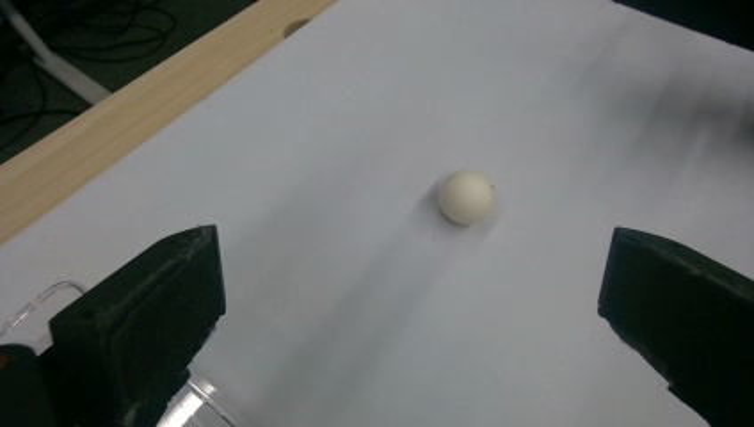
* **the ball breadth:** 3.8 cm.
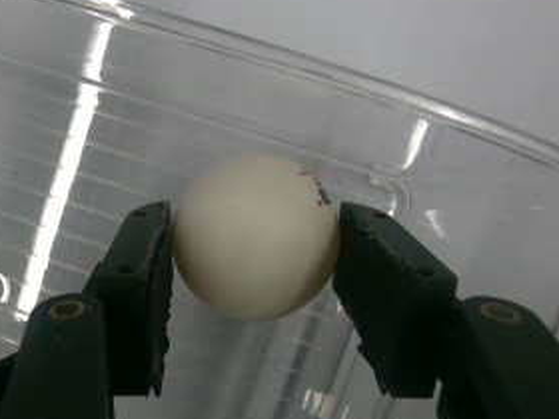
* **the ping-pong ball breadth:** 3.3 cm.
